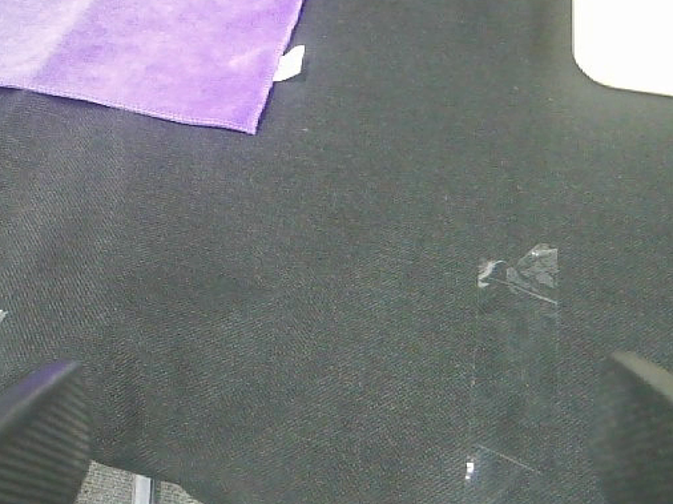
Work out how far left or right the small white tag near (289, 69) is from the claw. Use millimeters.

Left by 26 mm

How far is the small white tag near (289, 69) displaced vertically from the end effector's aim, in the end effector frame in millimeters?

Up by 14 mm

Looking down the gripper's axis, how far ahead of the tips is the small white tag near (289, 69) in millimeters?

371 mm

